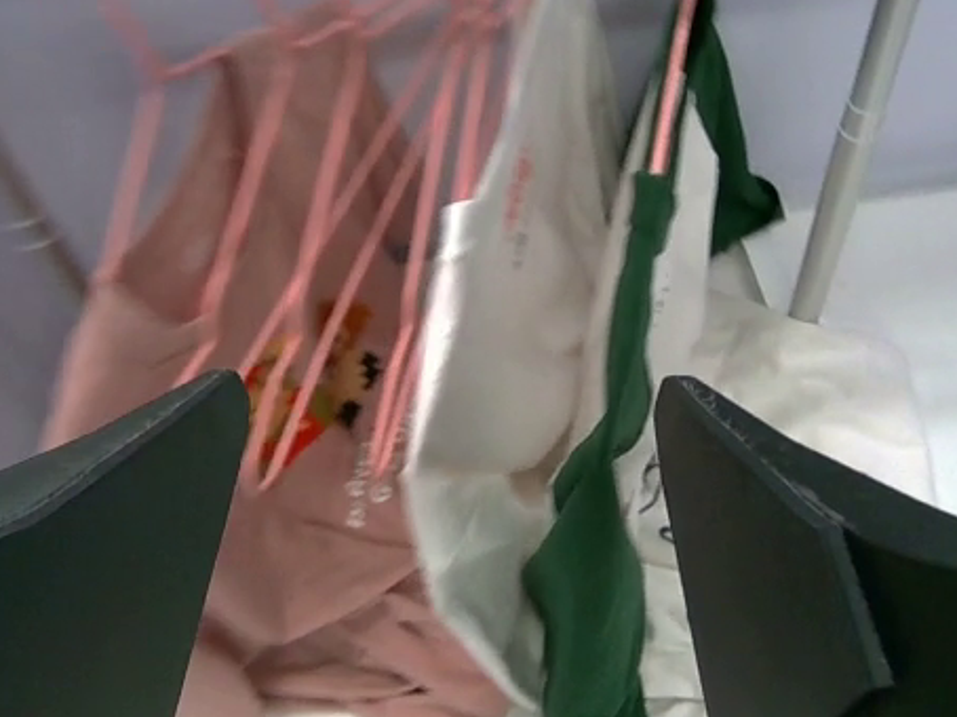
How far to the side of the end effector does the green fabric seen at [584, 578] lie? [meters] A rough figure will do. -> 0.06 meters to the right, roughly.
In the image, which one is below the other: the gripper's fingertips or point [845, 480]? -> Point [845, 480] appears below the gripper's fingertips in the image.
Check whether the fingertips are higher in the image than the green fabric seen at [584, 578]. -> Yes.
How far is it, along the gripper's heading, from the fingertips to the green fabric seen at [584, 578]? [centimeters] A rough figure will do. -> 7 centimeters forward.
